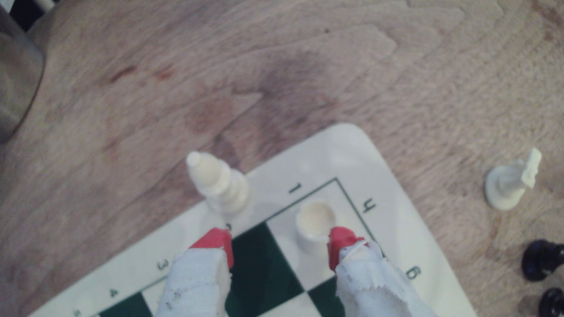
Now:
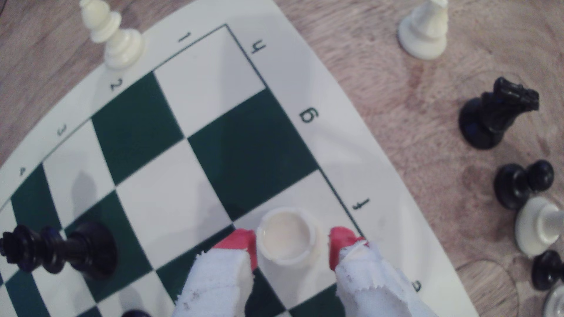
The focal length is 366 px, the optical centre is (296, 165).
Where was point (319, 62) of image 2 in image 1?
[422, 221]
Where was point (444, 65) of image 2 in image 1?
[516, 213]
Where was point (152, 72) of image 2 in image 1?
[264, 222]
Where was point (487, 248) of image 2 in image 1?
out of view
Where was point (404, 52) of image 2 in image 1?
[488, 206]
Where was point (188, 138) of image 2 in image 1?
[309, 291]
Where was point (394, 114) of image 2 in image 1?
[477, 263]
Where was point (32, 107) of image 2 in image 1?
[116, 228]
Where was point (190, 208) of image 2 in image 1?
out of view
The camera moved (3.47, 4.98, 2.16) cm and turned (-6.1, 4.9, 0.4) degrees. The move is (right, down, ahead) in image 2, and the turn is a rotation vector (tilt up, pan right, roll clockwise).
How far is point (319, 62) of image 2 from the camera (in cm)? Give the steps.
Same point in image 1: (422, 221)
Lens distortion: too large to triangulate
Depth ~ 14.0 cm
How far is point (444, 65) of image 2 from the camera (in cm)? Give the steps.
Same point in image 1: (516, 213)
Lens distortion: too large to triangulate
Depth ~ 13.8 cm
